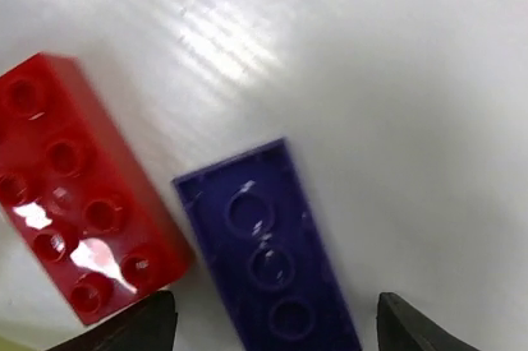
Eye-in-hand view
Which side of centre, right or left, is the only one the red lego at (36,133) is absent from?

Right.

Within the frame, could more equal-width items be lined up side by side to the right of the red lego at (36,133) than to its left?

Yes.

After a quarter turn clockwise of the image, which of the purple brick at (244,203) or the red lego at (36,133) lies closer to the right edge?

The red lego.

